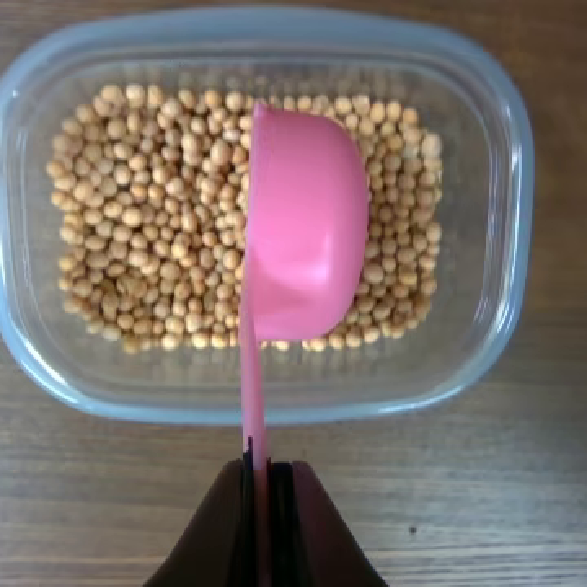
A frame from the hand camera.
Q: How much space is there between your fingertips and the bowl seen at column 268, row 49? [inches] Reply in plain English.
A: Something like 4.6 inches.
